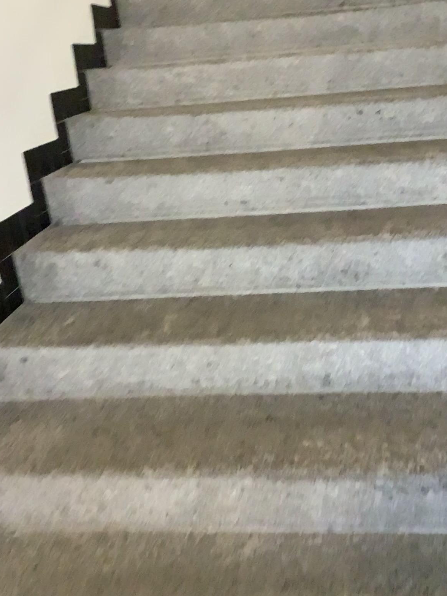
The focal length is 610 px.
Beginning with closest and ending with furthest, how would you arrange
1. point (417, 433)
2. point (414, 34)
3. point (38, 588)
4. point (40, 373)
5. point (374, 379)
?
point (38, 588)
point (417, 433)
point (374, 379)
point (40, 373)
point (414, 34)

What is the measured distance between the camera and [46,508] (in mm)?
1358

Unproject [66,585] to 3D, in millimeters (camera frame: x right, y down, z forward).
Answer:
(-303, 556, 1180)

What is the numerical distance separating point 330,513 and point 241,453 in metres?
0.23

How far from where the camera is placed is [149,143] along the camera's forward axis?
7.24 feet

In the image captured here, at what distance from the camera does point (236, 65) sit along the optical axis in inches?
96.4

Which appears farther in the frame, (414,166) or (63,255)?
(414,166)

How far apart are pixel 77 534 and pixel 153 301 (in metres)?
0.64

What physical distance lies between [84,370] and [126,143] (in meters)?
1.00

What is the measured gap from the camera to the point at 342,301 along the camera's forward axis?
5.21 ft

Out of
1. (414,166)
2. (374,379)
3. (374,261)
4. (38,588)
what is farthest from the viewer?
(414,166)

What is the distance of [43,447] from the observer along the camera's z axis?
1.35 metres

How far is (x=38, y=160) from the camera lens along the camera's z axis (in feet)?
6.43

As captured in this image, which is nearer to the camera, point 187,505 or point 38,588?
point 38,588

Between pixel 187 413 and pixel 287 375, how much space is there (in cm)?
26

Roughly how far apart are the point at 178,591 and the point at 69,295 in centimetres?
92

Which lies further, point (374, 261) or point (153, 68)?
point (153, 68)

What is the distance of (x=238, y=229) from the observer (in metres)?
1.79

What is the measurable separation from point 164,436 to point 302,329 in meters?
0.42

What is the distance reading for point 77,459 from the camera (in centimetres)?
131

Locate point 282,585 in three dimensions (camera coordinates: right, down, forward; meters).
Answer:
(0.11, 0.54, 1.14)

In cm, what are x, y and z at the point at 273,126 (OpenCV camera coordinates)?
(18, -61, 217)

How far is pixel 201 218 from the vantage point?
1.94 m
